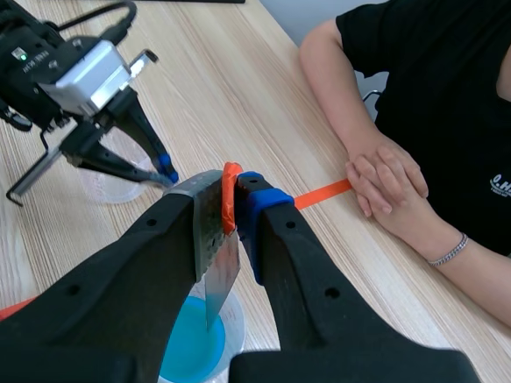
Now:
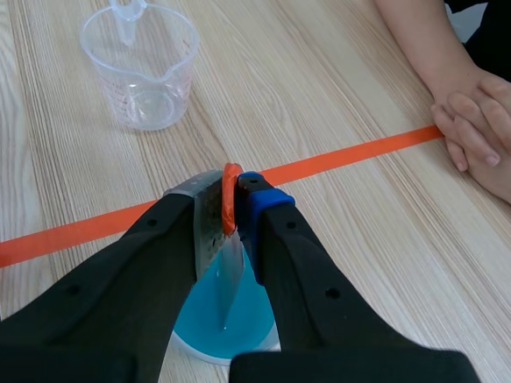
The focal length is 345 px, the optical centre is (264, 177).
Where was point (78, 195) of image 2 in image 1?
[63, 263]
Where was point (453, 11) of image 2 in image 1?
[365, 76]
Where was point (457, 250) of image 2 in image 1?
[362, 280]
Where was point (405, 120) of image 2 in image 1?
[325, 175]
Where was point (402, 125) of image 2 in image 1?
[323, 180]
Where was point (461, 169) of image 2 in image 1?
[367, 215]
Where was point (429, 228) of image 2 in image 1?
[341, 265]
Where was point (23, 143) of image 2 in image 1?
[12, 221]
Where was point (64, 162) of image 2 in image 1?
[49, 235]
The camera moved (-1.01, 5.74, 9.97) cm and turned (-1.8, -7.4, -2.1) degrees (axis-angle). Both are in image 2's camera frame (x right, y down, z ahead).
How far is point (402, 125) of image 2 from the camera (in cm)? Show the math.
Match in image 1: (323, 180)
Lens distortion: small
Corrected for the turn = (323, 180) rotated by (1.8, 7.4, 2.1) degrees = (370, 172)
Disparity in y = 172 - 125 = 47 px
Pixels from centre = 172 - 177 = -5 px
Depth = (focal length × move down - pixels from centre × move ahead) / disparity = (345 × 5.74 - (-5) × 9.97) / 47 = (1980.3 - (-49.85)) / 47 = 2030.15 / 47 = 43.2 cm
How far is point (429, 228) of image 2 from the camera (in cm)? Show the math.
Match in image 1: (341, 265)
Lens distortion: small
Corrected for the turn = (341, 265) rotated by (1.8, 7.4, 2.1) degrees = (385, 260)
Disparity in x = 385 - 429 = -44 px
Pixels from centre = 385 - 264 = 121 px
Depth = (focal length × move right - pixels from centre × move ahead) / disparity = (345 × (-1.01) - 121 × 9.97) / (-44) = (-348.45 - 1206.37) / (-44) = -1554.82 / (-44) = 35.3 cm
